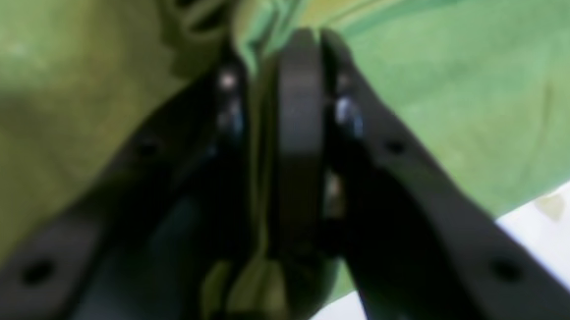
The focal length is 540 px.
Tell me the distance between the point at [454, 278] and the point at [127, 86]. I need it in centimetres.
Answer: 10.1
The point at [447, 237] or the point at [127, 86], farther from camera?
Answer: point at [127, 86]
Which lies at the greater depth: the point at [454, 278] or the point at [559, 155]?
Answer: point at [559, 155]
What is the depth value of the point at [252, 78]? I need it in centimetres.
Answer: 10.5
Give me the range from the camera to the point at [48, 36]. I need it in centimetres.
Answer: 13.4
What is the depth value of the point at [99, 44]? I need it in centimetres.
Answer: 13.7
